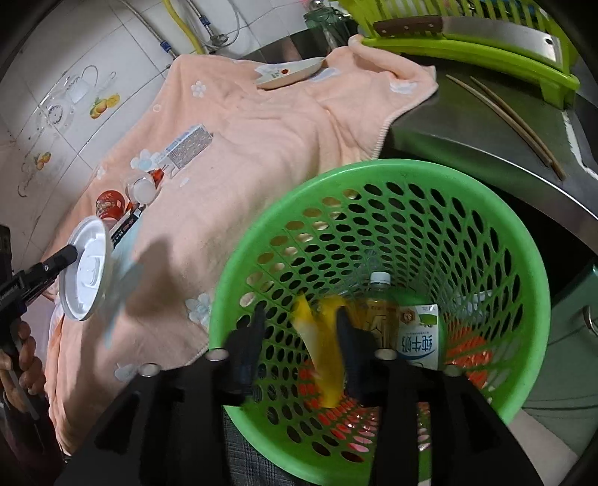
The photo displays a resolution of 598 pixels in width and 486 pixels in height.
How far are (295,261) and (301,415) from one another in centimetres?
16.8

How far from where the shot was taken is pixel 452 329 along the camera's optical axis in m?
0.248

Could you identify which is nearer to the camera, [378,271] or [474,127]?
[474,127]

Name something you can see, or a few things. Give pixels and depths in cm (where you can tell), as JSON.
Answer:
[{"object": "blurred yellow snack wrapper", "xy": [325, 348]}, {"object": "milk carton", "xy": [417, 337], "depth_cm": 28.0}, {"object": "drink bottle", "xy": [379, 299], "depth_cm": 29.4}]

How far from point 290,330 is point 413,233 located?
0.611 feet

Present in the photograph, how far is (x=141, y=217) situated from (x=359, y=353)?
394mm

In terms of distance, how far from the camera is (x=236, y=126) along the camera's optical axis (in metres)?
0.332

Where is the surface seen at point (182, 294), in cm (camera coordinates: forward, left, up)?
(21.7, 12.1, -4.2)

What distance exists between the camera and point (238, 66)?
0.440 m

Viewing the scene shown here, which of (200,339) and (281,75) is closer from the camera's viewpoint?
(200,339)

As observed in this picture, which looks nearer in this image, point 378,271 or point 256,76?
point 378,271

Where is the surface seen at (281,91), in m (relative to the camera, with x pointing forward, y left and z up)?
(0.379, 0.033, 0.329)

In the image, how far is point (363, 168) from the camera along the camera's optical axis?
210 millimetres

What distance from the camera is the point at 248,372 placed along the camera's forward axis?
71mm

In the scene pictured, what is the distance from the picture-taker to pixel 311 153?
22.6 centimetres

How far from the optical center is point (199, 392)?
5.7cm

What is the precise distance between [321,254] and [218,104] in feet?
1.473

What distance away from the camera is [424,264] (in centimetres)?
26.9
